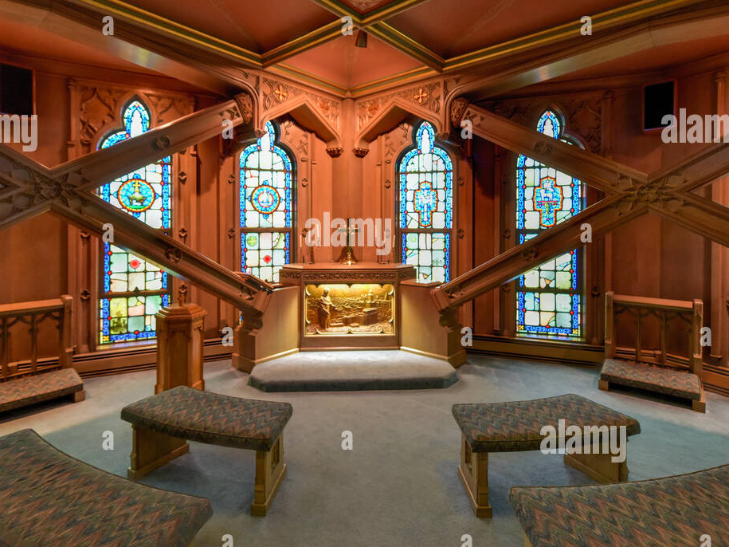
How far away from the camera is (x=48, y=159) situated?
582 centimetres

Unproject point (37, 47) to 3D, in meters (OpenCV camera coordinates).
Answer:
(-4.45, -3.06, 5.50)

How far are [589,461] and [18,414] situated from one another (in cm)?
597

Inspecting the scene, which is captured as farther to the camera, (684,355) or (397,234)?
(397,234)

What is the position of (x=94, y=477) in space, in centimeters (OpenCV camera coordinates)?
(-161, 121, 244)

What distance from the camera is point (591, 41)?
5.09 m

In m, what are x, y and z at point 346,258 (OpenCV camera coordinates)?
(-0.35, -0.29, 8.05)

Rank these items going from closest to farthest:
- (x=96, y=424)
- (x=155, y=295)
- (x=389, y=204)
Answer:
(x=96, y=424) < (x=155, y=295) < (x=389, y=204)

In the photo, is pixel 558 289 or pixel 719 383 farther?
pixel 558 289

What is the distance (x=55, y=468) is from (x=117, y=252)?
4.82 metres

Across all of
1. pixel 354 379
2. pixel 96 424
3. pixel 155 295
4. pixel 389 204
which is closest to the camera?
pixel 96 424

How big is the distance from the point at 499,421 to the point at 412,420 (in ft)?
5.25

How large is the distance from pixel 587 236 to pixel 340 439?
12.8ft

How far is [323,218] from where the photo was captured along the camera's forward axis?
851 centimetres

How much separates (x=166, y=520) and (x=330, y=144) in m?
7.43

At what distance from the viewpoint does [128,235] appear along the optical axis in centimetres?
457

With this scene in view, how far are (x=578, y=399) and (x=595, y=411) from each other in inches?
7.7

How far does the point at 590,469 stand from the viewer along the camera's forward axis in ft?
12.0

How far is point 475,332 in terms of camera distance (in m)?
7.93

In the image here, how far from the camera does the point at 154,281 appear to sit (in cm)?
691

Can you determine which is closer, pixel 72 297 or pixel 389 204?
pixel 72 297

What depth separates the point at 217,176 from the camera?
7119mm

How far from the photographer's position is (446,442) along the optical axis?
426 centimetres
